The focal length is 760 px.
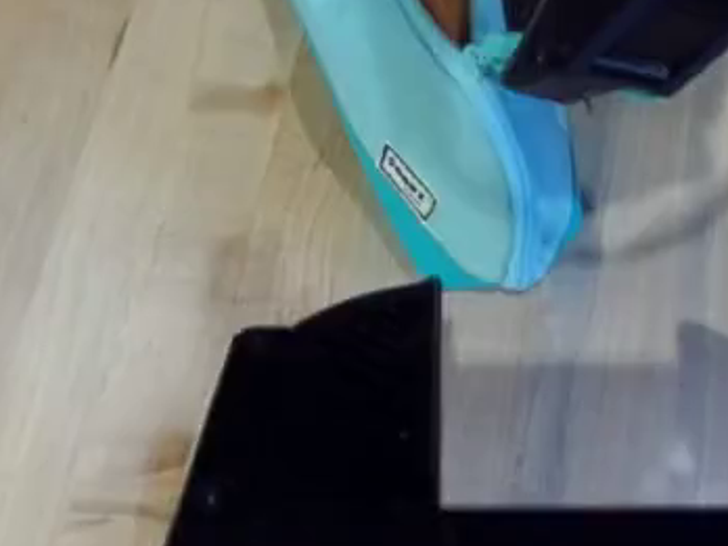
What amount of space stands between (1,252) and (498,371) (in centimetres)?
23.6

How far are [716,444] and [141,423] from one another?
0.805 feet

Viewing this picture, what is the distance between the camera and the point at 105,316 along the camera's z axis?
1.178 ft

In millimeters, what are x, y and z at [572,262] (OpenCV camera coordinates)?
(93, -5, 332)

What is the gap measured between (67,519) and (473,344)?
187 millimetres

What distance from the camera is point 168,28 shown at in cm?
38.8

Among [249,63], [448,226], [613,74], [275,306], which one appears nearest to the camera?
[613,74]

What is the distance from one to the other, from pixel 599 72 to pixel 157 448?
0.252 metres

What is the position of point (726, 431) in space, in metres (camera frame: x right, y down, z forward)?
(0.152, 0.067, 0.308)

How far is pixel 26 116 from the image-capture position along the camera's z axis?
1.274 feet

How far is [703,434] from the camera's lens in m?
0.309

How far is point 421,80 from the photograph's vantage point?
287mm

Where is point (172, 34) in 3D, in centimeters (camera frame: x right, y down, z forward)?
(-9.4, -11.9, 38.7)

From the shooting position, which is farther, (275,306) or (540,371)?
(275,306)

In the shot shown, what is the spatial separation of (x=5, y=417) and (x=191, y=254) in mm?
106

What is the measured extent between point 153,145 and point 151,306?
78mm

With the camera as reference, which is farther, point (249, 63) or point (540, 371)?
point (249, 63)

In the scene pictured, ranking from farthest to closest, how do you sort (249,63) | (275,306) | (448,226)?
1. (249,63)
2. (275,306)
3. (448,226)

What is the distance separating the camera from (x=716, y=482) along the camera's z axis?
304 mm

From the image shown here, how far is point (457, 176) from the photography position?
291 millimetres

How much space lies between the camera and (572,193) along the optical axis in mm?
306

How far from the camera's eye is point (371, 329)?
141 mm

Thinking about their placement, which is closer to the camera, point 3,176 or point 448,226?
point 448,226
